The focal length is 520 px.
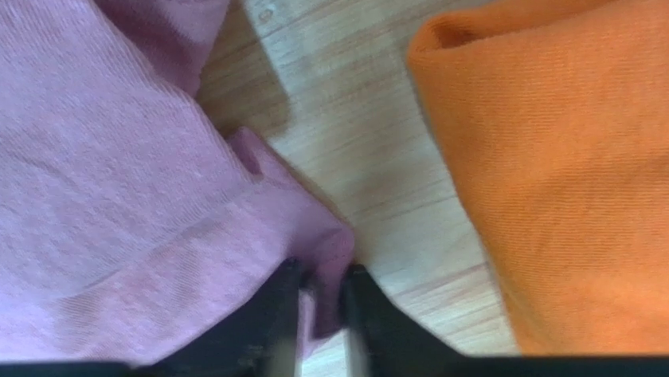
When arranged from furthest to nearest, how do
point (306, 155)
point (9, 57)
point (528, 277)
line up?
1. point (306, 155)
2. point (528, 277)
3. point (9, 57)

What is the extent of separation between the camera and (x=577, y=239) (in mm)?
99

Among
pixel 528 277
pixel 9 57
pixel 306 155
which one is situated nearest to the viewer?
pixel 9 57

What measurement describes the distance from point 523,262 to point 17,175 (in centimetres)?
10.3

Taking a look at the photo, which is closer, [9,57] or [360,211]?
[9,57]

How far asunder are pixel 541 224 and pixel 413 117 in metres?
0.04

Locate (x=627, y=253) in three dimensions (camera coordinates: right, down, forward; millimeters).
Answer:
(56, 12, 98)

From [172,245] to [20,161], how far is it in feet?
0.15

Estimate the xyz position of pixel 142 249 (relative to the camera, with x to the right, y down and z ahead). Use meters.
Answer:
(-0.043, 0.014, 0.113)

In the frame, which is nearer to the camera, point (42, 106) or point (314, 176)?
point (42, 106)

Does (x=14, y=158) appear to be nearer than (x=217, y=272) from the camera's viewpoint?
Yes

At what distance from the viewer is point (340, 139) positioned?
0.13 metres

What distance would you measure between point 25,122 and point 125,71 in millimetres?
23

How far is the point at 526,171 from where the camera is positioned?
0.10 m

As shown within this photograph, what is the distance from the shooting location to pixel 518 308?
0.401 feet

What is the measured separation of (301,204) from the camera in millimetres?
133

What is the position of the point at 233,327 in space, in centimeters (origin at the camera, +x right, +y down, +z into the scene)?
(-1.9, 2.6, 9.4)

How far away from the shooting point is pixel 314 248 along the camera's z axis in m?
0.14

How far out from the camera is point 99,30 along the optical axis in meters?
0.08

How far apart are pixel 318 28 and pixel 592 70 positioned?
0.188 ft

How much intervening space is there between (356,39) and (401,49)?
0.034 feet

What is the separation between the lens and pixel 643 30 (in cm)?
7.8

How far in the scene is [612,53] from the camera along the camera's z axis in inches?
3.13
